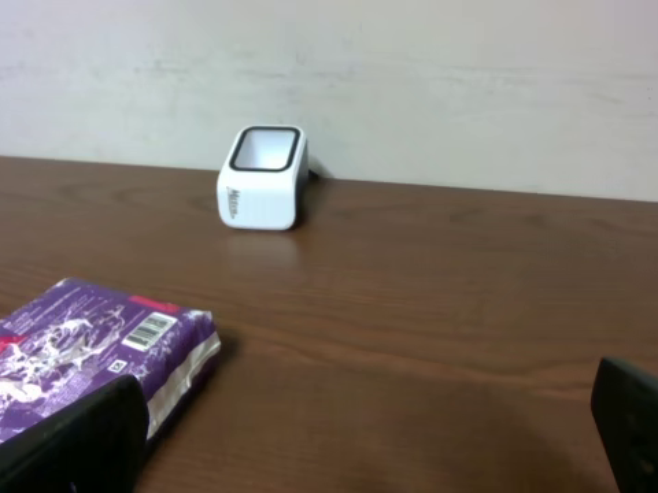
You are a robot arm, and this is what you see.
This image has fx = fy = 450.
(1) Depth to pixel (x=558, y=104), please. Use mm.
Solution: About 505mm.
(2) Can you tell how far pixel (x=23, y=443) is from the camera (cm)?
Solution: Roughly 7.1cm from the viewpoint.
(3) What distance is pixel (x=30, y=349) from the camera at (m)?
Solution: Roughly 0.269m.
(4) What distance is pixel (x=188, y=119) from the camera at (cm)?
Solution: It's about 63.6cm away.
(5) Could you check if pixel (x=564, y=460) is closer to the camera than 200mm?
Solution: no
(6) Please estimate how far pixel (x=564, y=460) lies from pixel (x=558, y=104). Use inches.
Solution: ~16.2in
